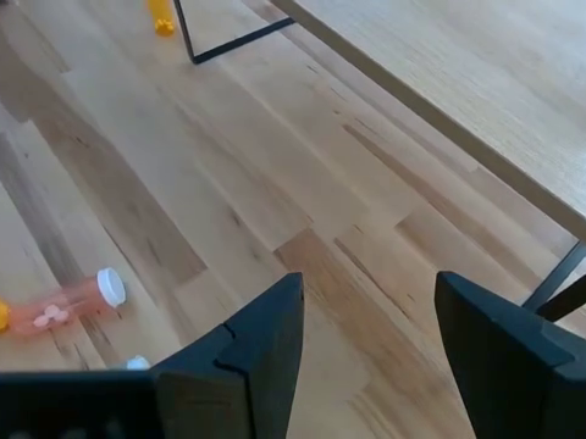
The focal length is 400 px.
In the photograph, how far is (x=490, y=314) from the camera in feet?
0.242

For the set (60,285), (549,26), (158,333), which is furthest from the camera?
(60,285)

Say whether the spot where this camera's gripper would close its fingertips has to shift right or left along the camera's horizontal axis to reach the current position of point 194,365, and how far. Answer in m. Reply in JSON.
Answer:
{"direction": "left", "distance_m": 0.038}

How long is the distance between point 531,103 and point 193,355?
0.202 meters

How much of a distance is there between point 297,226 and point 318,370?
0.370ft

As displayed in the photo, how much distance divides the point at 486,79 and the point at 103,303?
0.283 metres

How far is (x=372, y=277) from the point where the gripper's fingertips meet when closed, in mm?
195

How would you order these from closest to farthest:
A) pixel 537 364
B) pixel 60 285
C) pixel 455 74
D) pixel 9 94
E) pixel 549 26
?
pixel 537 364
pixel 455 74
pixel 549 26
pixel 60 285
pixel 9 94

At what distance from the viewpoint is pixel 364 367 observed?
262 mm

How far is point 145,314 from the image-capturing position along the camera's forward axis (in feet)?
0.939

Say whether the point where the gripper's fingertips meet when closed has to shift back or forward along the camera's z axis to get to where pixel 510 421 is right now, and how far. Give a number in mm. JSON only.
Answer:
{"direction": "back", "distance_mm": 41}

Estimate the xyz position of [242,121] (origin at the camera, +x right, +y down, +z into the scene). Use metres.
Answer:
(-0.047, -0.094, 0.385)

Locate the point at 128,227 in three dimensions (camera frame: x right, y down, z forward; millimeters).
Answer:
(-127, 6, 324)

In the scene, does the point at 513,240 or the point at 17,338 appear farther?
the point at 513,240

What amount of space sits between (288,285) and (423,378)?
0.204 m

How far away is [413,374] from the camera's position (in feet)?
0.847

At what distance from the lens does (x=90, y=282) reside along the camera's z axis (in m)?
0.299

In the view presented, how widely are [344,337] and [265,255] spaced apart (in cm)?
8.6

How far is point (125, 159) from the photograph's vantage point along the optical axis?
0.362 m

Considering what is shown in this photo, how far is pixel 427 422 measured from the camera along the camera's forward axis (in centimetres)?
24.3

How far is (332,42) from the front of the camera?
224mm

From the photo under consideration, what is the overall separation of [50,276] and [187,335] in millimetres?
112

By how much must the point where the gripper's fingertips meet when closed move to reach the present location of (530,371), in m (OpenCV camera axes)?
(0.015, 0.006, -0.048)

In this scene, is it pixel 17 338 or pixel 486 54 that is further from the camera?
pixel 17 338

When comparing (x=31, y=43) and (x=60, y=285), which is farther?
(x=31, y=43)

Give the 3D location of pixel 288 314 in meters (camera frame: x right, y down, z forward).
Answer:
(-0.001, 0.020, 0.084)

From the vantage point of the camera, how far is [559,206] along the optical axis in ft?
0.516
